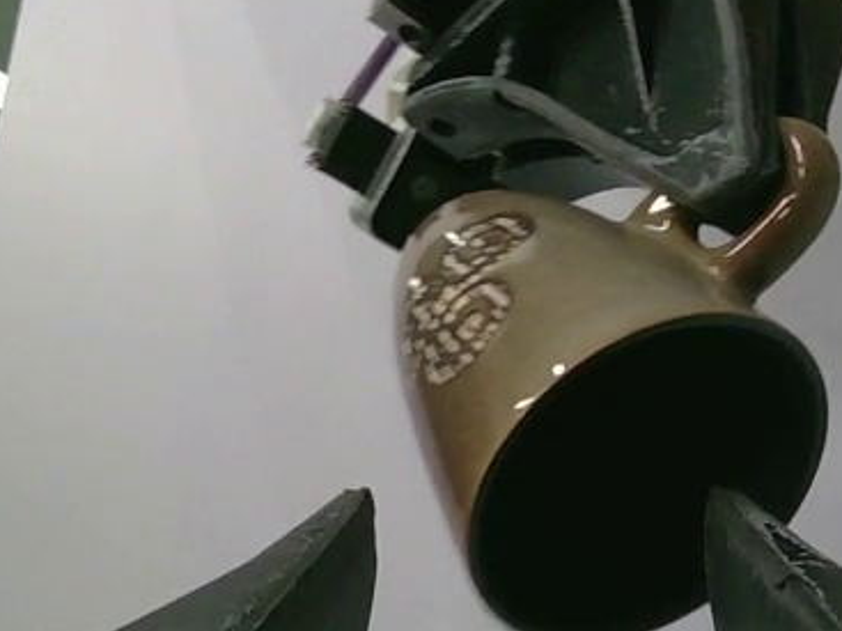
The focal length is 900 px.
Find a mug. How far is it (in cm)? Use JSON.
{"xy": [597, 322], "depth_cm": 13.2}
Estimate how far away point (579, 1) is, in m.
0.203
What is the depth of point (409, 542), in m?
0.685
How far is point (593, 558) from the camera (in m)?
0.172
